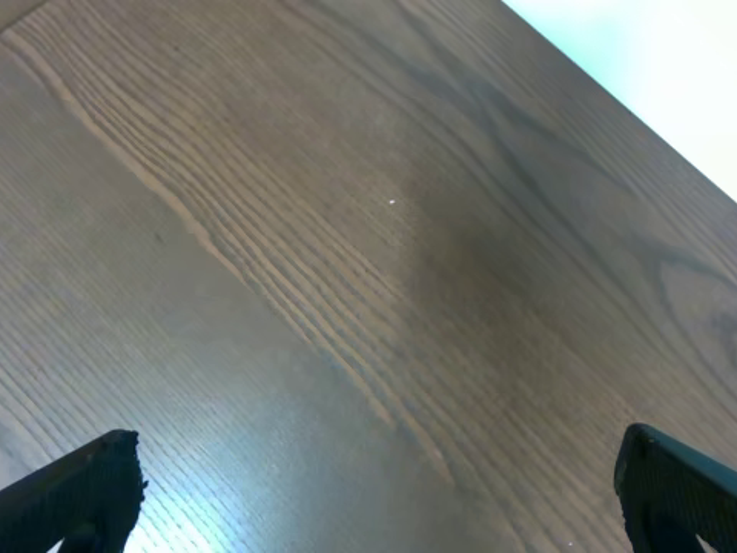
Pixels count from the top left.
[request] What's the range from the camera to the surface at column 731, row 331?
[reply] 426 mm.
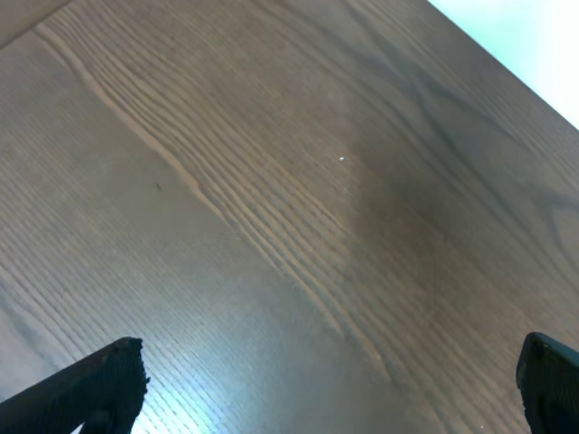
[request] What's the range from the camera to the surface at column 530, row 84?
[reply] 424 mm.
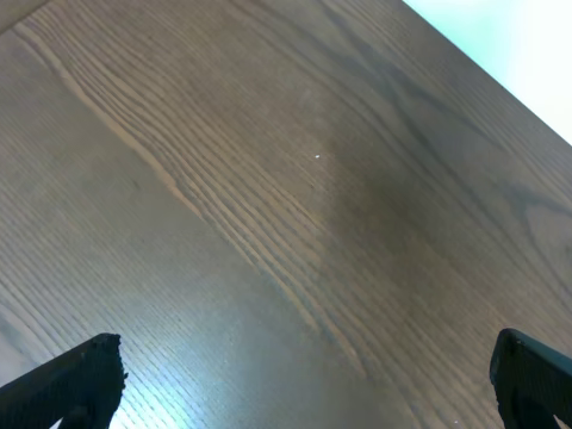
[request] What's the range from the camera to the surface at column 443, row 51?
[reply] 449 mm.
